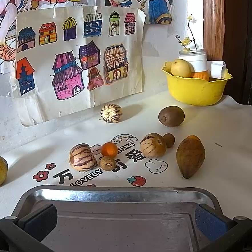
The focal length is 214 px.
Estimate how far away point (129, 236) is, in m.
0.275
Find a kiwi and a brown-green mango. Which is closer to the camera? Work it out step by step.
Kiwi: at (171, 116), depth ≈ 48.2 cm
Brown-green mango: at (189, 157), depth ≈ 35.0 cm
Comparison: 35.0 < 48.2
Answer: brown-green mango
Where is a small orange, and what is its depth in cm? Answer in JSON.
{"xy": [110, 149], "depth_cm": 40.6}
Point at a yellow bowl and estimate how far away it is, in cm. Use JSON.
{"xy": [195, 89], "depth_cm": 53.4}
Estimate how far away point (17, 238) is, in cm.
6.8
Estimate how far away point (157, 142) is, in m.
0.392
